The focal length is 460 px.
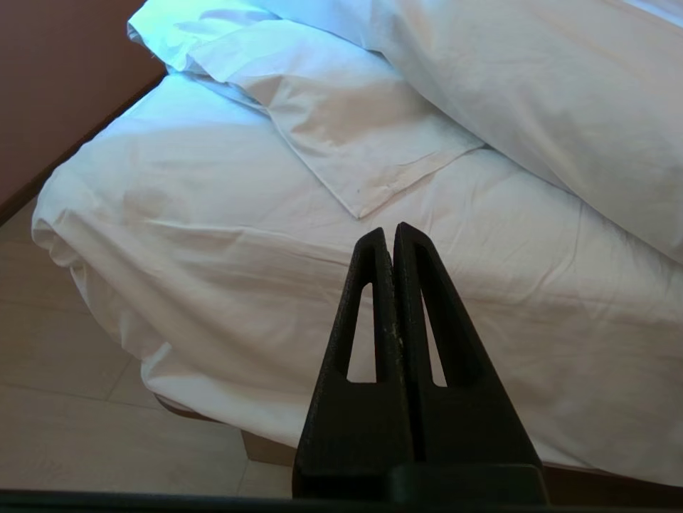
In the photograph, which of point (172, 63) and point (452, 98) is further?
point (172, 63)

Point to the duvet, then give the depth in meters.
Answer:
(349, 129), 0.497 meters

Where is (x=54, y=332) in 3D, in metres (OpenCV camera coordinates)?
(-0.629, 0.166, 1.026)

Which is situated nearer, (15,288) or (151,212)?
(151,212)

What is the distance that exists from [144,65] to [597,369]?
6.529ft

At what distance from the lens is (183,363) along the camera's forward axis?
0.547 meters

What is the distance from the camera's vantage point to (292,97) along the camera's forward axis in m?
0.497

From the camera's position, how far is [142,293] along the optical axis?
48.0 cm

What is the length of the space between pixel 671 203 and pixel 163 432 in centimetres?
85.9

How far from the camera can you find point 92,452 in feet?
2.756

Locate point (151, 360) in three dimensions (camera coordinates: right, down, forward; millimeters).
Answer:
(-235, 129, 578)

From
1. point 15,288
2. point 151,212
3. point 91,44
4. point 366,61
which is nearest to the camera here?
point 151,212

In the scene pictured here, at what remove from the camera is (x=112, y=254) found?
46.9cm

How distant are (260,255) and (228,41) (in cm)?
30.8

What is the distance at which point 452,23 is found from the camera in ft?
1.550

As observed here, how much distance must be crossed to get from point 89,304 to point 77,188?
0.151 m

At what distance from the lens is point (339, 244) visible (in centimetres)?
43.0

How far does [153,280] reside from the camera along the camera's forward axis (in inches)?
18.40
